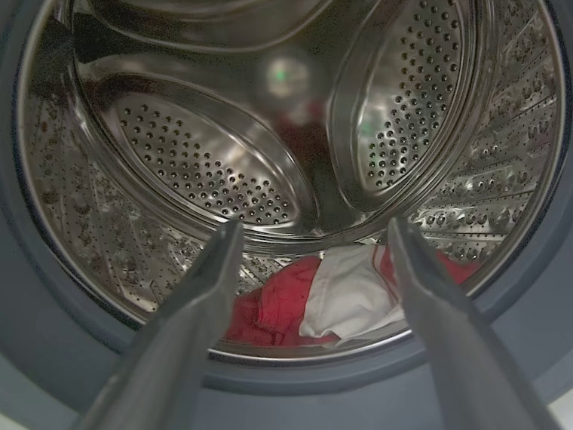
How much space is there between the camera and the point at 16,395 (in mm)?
194

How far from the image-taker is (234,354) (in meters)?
0.30

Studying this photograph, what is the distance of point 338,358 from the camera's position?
1.014ft

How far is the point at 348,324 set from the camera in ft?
1.16

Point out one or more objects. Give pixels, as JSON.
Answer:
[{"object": "steel drum", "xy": [206, 158]}]

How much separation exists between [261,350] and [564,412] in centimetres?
21.7

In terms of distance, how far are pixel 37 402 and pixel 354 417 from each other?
0.617ft

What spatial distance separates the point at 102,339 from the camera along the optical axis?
219 millimetres

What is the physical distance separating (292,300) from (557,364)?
23.8 cm

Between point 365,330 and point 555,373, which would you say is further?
point 365,330

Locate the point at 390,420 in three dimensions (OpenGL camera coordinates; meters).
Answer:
(0.070, -0.139, -0.247)

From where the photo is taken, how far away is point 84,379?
19.8 centimetres

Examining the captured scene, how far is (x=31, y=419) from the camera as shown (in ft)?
0.66

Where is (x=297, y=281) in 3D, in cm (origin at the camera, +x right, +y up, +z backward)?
(1.2, -7.2, -40.0)

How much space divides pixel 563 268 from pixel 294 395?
0.667ft

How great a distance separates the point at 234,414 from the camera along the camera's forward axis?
24.6cm

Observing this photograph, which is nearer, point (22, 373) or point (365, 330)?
point (22, 373)
